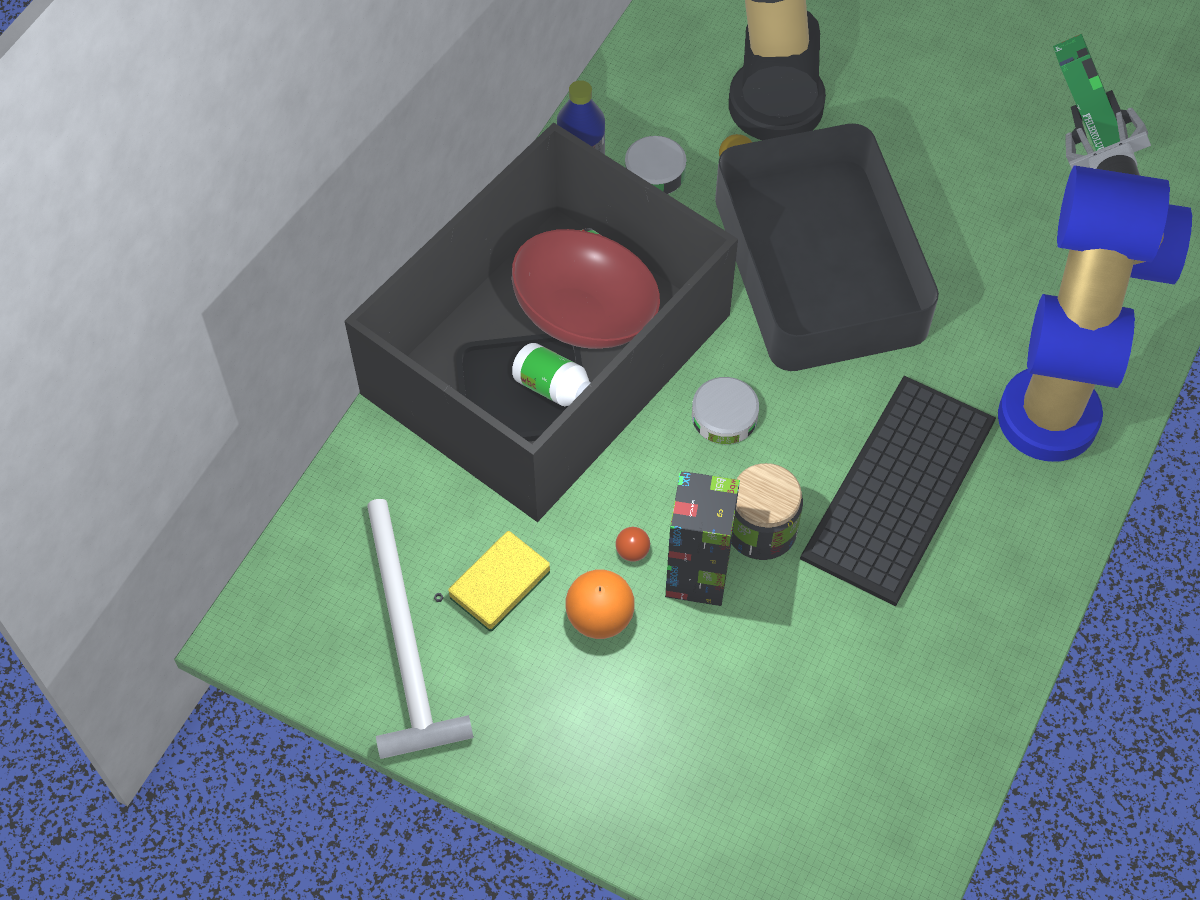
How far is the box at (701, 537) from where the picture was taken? around 2.06 meters
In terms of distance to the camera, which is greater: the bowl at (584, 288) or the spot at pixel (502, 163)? the spot at pixel (502, 163)
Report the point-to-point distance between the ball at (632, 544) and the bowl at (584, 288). around 0.36 meters
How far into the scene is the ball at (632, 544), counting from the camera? around 2.21 meters
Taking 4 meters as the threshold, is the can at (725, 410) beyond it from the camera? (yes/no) no
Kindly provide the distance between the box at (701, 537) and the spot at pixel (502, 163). around 1.53 meters
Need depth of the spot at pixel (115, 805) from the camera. around 3.06 meters
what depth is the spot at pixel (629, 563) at around 2.24 meters
